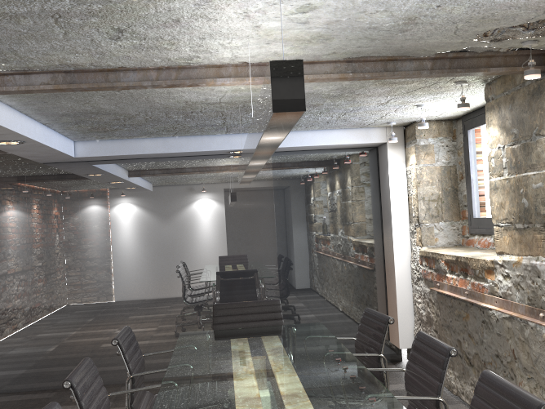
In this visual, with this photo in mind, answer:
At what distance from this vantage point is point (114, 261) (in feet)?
21.6

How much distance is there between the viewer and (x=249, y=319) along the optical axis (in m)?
4.98

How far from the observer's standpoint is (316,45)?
10.4 feet

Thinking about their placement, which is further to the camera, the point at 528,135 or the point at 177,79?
the point at 528,135

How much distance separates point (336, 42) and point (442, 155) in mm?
3139

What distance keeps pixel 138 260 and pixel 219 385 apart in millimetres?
3657

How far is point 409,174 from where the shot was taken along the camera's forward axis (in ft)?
20.7

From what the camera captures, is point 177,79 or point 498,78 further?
point 498,78

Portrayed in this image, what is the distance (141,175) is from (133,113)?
1818 mm

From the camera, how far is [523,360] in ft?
13.2

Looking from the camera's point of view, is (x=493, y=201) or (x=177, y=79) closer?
(x=177, y=79)

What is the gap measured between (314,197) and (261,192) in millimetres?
492

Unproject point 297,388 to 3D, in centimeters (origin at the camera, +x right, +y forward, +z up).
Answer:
(10, 294, -74)

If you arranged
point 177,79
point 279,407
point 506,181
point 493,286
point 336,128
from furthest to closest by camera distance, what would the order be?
point 336,128 > point 493,286 > point 506,181 > point 177,79 > point 279,407

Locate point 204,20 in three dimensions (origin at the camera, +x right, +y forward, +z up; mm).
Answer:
(-252, 2682, 683)

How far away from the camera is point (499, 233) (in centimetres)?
429

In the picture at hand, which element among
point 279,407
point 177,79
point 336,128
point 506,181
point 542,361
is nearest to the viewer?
point 279,407

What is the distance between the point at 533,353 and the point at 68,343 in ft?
13.8

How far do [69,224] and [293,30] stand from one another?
4.21 meters

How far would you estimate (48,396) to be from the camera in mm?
6241

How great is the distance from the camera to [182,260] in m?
6.61

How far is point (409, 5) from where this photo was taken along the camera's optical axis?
262cm

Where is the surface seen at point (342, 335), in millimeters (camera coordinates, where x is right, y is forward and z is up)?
(645, 6670, -1205)
